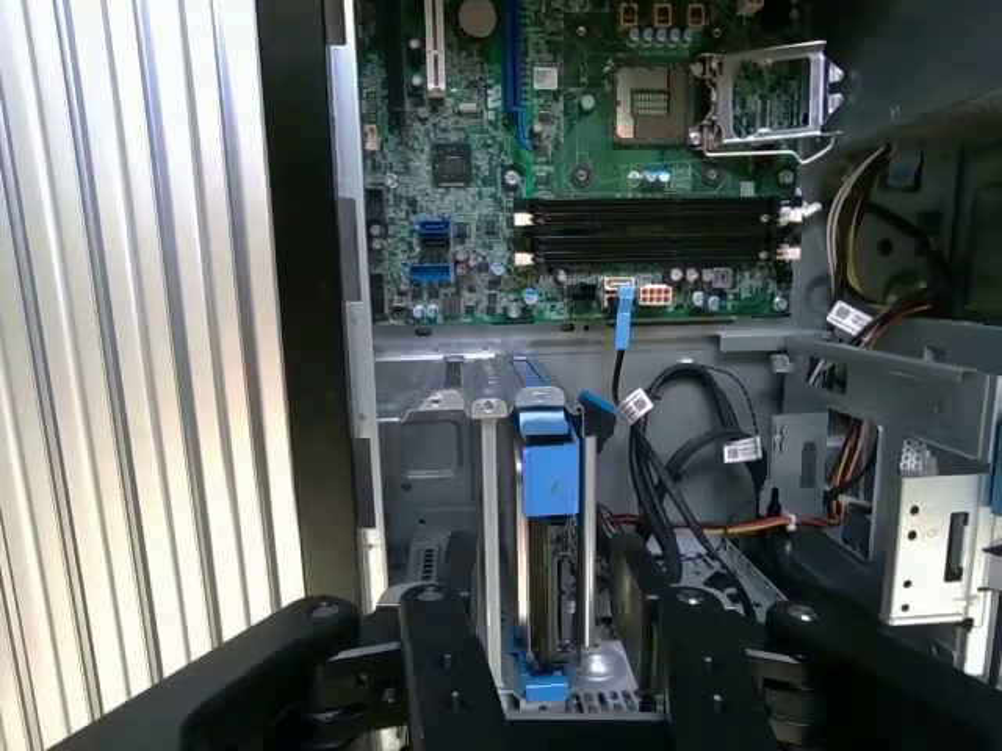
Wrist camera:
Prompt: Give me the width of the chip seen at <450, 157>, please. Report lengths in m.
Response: 0.021 metres

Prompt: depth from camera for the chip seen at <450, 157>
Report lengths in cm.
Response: 33.5 centimetres

